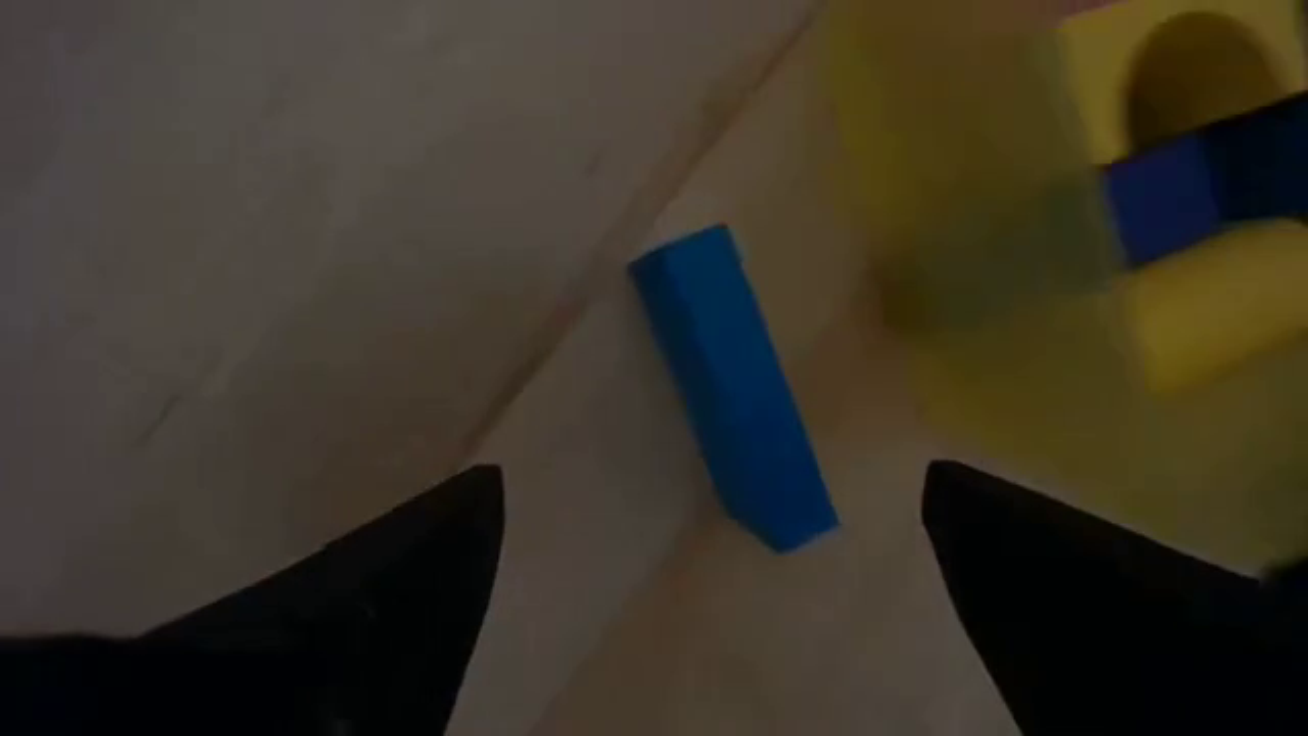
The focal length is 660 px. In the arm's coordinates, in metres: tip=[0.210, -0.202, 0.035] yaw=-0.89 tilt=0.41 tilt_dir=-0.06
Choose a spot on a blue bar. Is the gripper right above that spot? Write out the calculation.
Blue bar: at (734, 389)
Where the gripper would land: (654, 450)
Offset right in the picture ≈ 0.007 m
Offset up in the picture ≈ 0.016 m
Picture right, in the arm's axes = (cos(yaw), sin(yaw)) = (cos(-0.89), sin(-0.89)) = (0.629, -0.777)
Picture up, in the arm's axes = (-sin(yaw), cos(yaw)) = (0.777, 0.629)
Move = offset right × picture right + offset up × picture up = 0.007 × (0.629, -0.777) + 0.016 × (0.777, 0.629) = (0.017, 0.005) m
New position = tip + move = (0.210, -0.202) + (0.017, 0.005) = (0.227, -0.197) m
Length of the move = √(0.017² + 0.005²) = 0.018 m
Lined up (within 0.02 m)? 0.018 < 0.02, so yes
